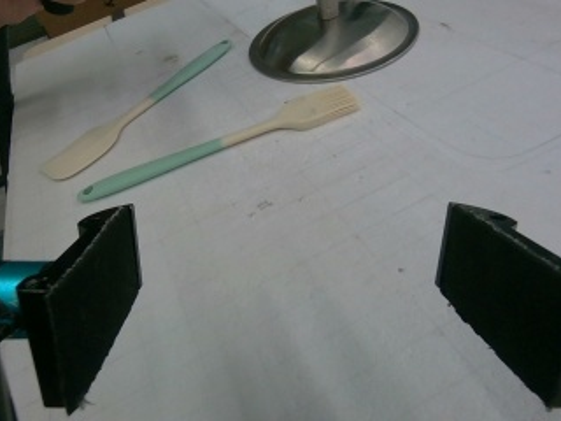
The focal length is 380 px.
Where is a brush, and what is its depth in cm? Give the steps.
Pixel: (312, 109)
Endpoints: (99, 180), (352, 97)
Size in pixels = √((352 − 99)² + (180 − 97)²) = 266 px
Physical size ≈ 18.7 cm
Depth = focal length × physical size / size in pixels = 380 × 18.7 / 266 = 26.7 cm
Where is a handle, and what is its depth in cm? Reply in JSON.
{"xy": [209, 57], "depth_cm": 36.6}
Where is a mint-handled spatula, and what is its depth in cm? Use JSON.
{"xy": [85, 151], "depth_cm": 30.5}
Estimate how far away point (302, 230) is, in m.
0.21
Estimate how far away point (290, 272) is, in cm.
19.0
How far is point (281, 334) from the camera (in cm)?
17.0
